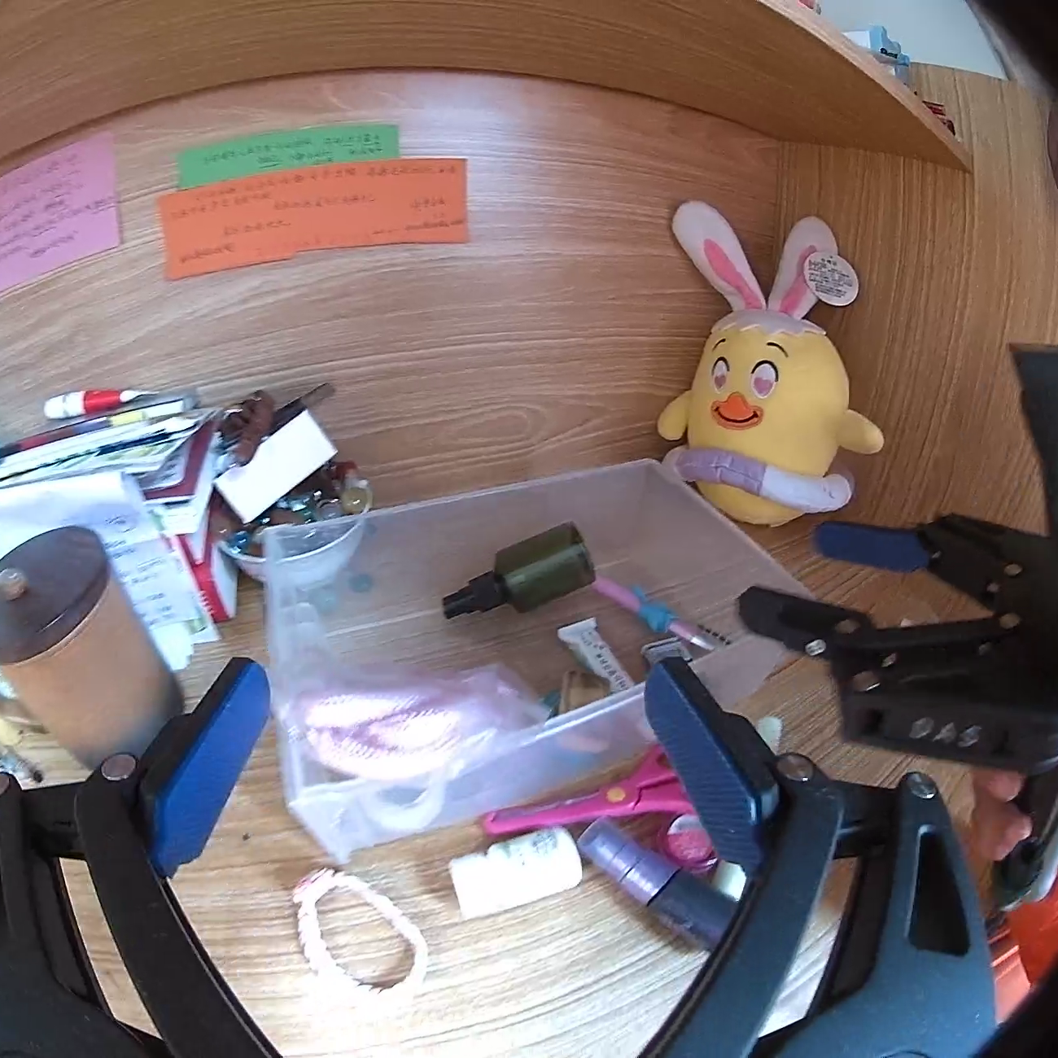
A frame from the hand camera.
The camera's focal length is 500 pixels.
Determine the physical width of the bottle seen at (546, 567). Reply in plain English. It measures about 41mm.
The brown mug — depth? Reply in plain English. Around 156mm.
